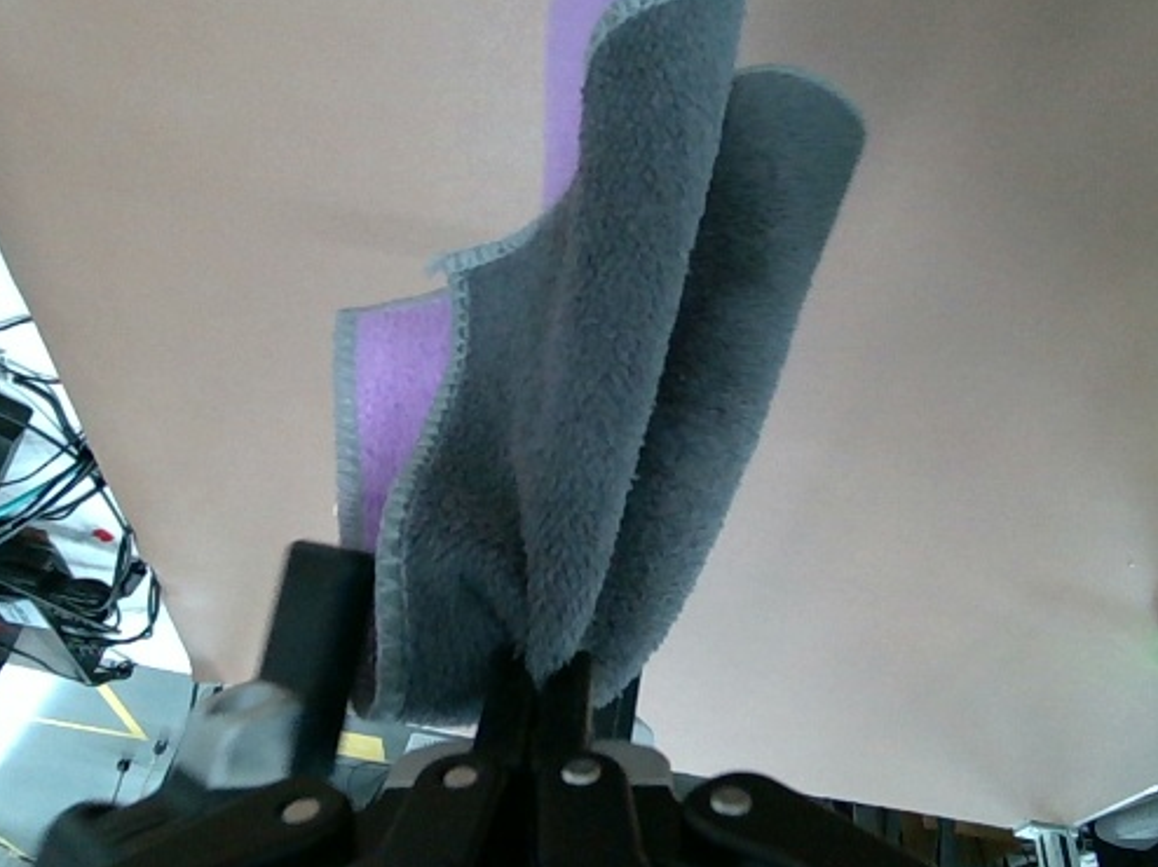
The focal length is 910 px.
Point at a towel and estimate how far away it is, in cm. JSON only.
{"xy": [549, 418], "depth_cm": 15.2}
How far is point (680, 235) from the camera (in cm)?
14.8
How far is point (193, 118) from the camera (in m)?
0.501
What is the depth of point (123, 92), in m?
0.496
